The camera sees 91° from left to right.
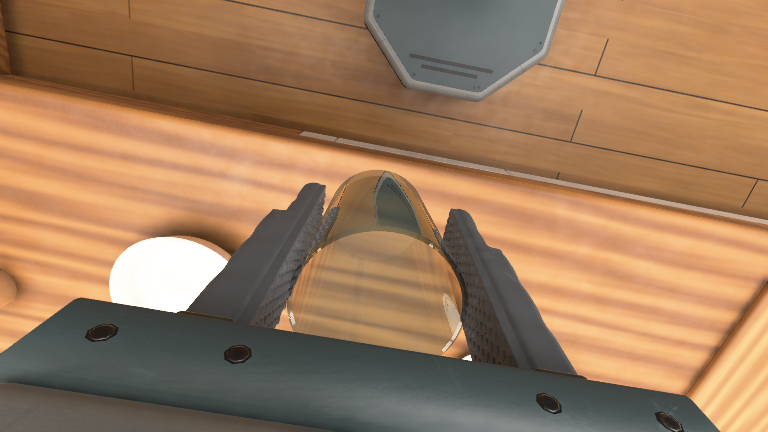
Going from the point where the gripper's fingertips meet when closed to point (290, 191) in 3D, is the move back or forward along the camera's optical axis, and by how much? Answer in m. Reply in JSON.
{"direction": "forward", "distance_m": 0.380}

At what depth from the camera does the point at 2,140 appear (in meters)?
0.571

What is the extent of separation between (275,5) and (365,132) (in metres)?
0.523

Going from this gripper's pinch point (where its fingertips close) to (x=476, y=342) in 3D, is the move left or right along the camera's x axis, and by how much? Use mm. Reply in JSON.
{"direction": "right", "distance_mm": 31}

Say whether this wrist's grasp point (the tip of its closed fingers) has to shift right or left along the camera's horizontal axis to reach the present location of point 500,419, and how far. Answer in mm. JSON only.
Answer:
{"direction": "right", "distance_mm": 20}

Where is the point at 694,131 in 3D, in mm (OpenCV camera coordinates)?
(1154, -314, 1409)

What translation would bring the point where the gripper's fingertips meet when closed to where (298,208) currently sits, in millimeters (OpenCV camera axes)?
(-37, -4, -45)

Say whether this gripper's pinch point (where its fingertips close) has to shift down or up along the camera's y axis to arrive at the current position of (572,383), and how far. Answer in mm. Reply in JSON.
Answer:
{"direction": "down", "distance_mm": 34}

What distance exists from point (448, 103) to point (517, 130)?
0.924 ft

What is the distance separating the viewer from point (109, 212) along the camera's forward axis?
2.000 feet

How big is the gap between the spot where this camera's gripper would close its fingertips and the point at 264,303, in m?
0.111

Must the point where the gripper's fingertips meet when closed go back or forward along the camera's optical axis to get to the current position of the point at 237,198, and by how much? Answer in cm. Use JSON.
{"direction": "forward", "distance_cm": 38.7}

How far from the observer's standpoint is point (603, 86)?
1361 millimetres

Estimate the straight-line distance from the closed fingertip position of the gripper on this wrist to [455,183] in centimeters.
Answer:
38.7

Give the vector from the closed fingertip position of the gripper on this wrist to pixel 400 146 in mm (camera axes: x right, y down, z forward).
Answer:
(63, -268, 1251)

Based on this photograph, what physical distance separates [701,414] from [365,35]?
142.0 cm

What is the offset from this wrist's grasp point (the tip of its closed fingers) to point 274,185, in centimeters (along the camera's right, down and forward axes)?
(-17.0, -4.7, 37.7)

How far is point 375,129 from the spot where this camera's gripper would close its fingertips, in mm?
1274

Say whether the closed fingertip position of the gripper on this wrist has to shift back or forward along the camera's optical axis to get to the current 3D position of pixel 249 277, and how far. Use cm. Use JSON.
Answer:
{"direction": "back", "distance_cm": 9.9}

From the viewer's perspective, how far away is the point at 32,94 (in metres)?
0.547
